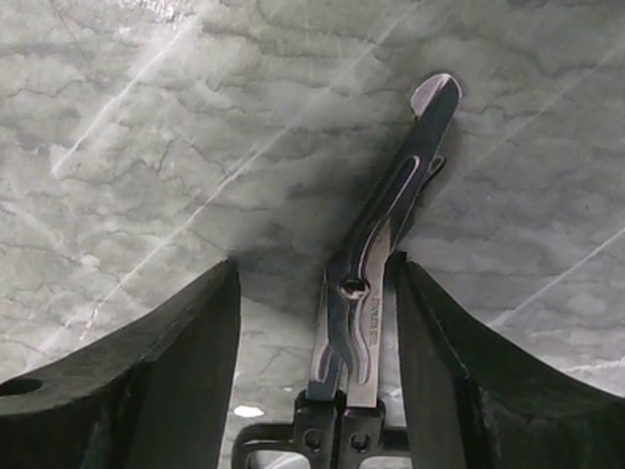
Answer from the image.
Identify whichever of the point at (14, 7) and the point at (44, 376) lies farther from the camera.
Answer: the point at (14, 7)
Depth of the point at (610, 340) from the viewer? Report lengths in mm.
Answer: approx. 162 millimeters
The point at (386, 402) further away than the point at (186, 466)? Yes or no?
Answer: yes
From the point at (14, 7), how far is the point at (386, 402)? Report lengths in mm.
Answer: approx. 135 millimeters
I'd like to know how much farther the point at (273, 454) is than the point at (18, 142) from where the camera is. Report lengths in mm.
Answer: approx. 62 millimeters
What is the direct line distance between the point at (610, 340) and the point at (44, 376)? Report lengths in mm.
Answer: approx. 139 millimeters
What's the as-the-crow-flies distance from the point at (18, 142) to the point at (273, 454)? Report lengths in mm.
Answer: approx. 118 millimeters
